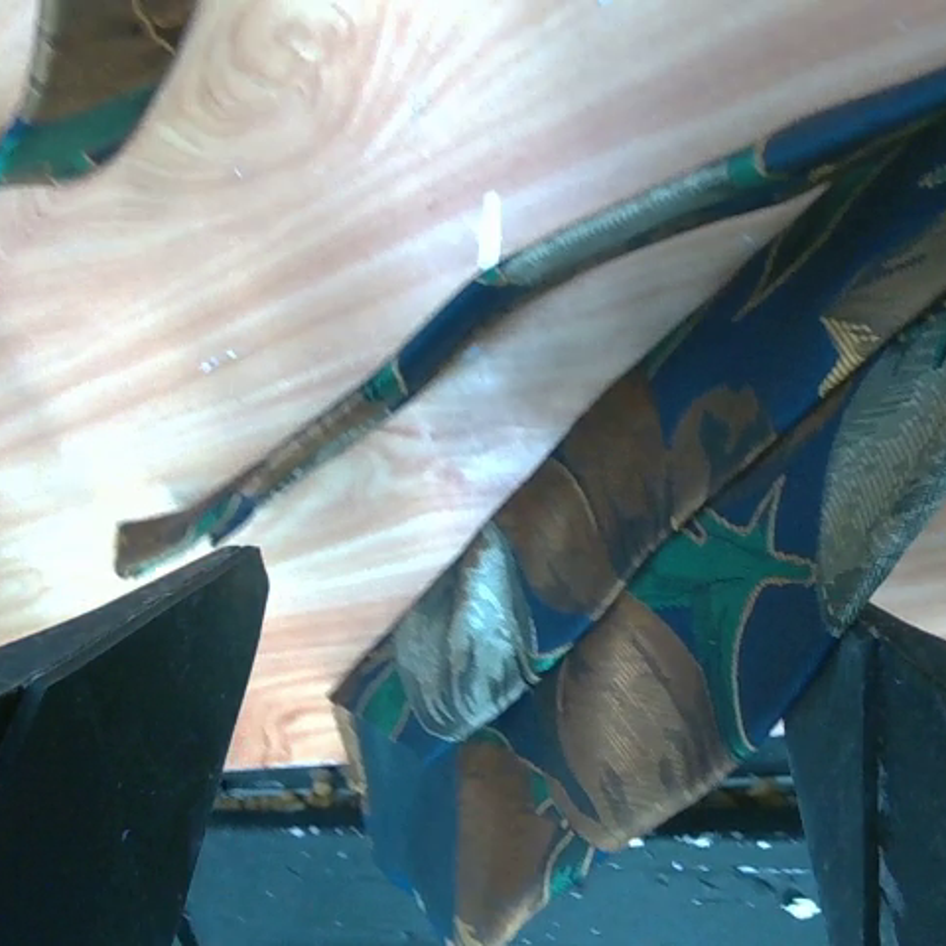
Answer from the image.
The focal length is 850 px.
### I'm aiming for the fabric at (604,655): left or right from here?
right

